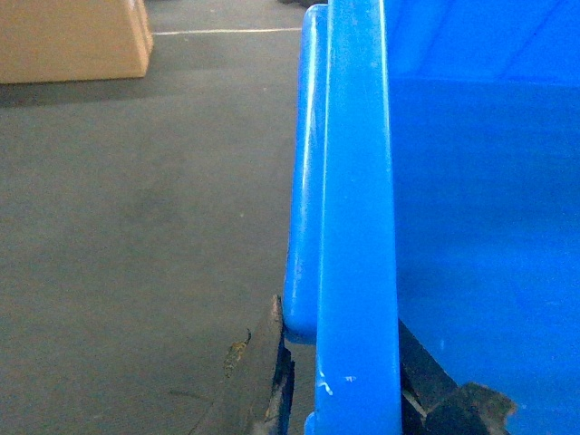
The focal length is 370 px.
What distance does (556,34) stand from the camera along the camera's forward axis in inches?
9.66

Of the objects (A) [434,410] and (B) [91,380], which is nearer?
(A) [434,410]

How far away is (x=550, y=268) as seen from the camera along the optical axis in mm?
243

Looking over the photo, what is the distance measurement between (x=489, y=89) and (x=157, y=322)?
40.1 centimetres

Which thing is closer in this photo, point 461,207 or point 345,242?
point 345,242

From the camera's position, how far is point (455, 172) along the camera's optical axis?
268mm

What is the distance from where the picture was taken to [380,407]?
63 mm

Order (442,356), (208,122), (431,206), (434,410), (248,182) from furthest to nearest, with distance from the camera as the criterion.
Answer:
(208,122) > (248,182) > (431,206) > (442,356) > (434,410)

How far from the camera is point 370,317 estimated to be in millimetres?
68

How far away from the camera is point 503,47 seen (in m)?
0.258

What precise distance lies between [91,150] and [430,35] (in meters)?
0.599

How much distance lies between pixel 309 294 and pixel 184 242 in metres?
0.446

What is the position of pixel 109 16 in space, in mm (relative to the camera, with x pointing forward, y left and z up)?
(717, 371, 412)

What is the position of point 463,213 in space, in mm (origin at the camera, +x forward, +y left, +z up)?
(257, -116, 9)

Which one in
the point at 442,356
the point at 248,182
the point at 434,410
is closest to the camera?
the point at 434,410

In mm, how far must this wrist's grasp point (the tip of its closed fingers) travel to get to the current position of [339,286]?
31

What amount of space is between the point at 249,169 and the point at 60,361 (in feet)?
1.213

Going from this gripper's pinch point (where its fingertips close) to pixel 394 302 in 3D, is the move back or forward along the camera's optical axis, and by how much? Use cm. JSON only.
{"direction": "back", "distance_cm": 3.0}

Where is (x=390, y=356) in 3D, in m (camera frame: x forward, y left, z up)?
(0.066, -0.017, -0.024)

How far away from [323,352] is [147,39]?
3.042 ft

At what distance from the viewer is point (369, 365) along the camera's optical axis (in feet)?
0.214

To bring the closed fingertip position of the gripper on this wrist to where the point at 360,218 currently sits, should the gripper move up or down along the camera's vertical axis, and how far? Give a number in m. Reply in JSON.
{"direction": "up", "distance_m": 0.024}

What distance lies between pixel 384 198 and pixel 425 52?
23.2 cm

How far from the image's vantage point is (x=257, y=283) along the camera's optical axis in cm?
45.4

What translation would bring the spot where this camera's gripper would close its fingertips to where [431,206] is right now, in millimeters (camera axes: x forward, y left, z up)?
(158, -85, 37)

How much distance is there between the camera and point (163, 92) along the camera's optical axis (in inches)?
30.47

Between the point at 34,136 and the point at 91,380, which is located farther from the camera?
the point at 34,136
